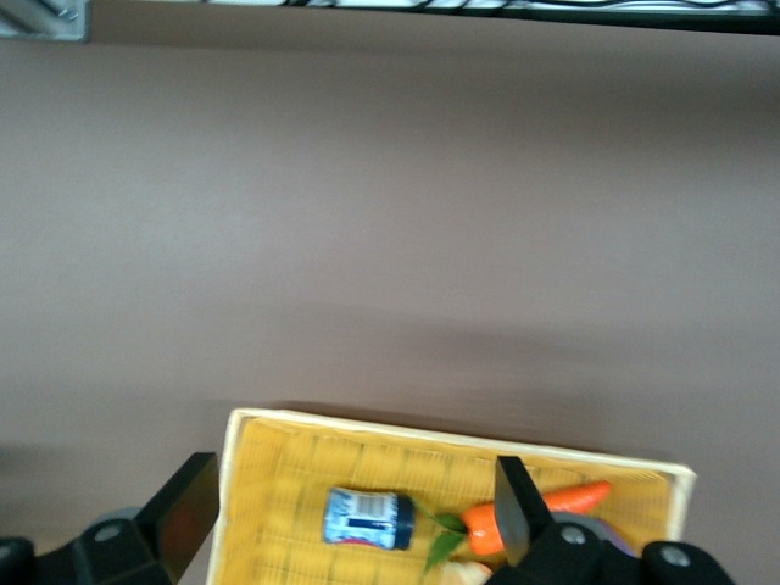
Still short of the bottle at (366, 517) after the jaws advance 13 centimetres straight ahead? Yes
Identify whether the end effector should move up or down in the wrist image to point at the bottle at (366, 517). Down
